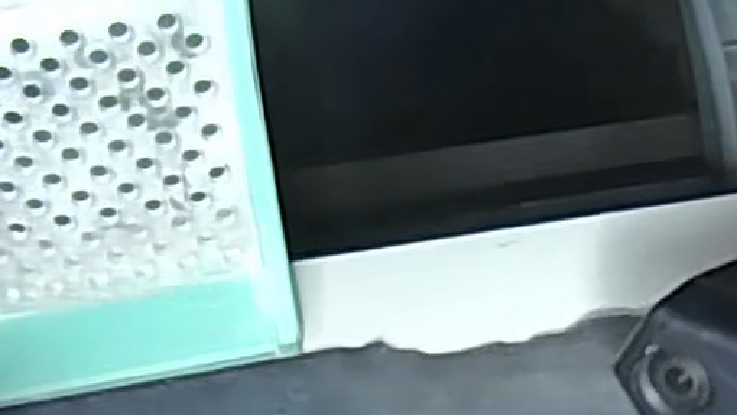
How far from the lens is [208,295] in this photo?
227mm

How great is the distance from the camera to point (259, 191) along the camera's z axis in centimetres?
21.8

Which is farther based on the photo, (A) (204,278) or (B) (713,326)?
(A) (204,278)

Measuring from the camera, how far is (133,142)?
0.213m

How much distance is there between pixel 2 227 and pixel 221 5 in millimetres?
62

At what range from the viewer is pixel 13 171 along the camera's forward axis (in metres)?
0.210

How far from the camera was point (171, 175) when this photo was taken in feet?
0.712

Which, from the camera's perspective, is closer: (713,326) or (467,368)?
(713,326)

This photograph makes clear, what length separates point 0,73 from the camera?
0.202 meters

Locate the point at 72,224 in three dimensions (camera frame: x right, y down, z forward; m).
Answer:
(-0.058, 0.003, 0.217)

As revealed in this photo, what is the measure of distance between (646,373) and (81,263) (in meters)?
0.110

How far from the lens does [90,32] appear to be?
7.96 inches

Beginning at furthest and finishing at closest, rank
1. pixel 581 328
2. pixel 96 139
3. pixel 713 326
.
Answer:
1. pixel 581 328
2. pixel 96 139
3. pixel 713 326

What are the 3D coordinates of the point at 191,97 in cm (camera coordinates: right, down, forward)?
(-3.4, -2.1, 21.2)

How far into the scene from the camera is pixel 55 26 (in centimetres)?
20.0

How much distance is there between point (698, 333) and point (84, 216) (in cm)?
11.5

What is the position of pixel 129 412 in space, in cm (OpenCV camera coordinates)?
(-4.7, 4.1, 21.9)

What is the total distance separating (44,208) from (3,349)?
0.099 feet

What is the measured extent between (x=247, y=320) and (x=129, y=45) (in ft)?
0.196

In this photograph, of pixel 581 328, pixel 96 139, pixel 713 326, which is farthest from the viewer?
pixel 581 328

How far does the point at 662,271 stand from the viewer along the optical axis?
24.4 cm

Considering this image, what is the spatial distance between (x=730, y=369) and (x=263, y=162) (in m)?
0.093
